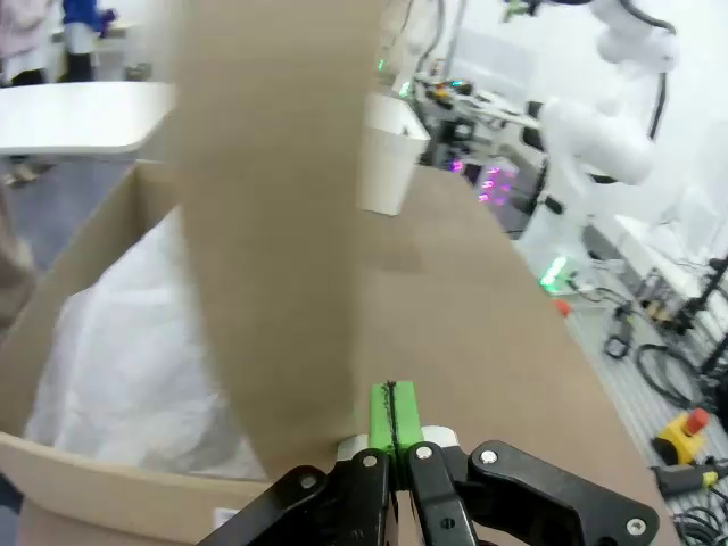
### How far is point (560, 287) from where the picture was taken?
Maybe 82.0 cm.

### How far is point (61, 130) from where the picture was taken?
Maybe 74.3 cm.

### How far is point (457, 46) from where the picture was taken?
Maybe 308.5 cm.

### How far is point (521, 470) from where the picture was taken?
Maybe 8.8 cm.

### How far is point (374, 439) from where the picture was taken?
Maybe 11.2 cm.

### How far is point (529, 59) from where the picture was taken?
Maybe 307.2 cm.

